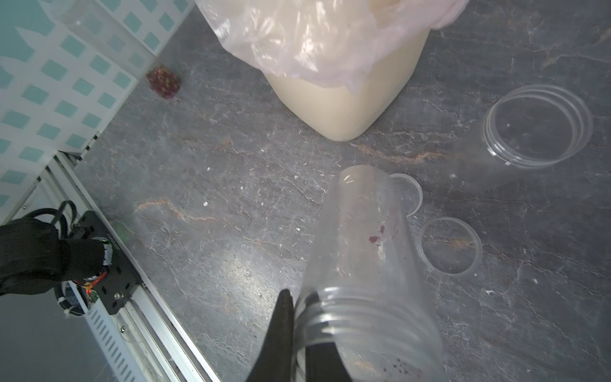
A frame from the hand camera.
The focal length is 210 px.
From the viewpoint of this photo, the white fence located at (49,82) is 0.448 metres away.
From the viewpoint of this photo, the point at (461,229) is 0.269 metres away.
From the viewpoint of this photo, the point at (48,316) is 0.402 metres away.
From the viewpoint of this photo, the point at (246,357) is 0.298 metres away.
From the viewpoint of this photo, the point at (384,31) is 0.116 metres away.
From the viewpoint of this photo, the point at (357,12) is 0.098 metres away.
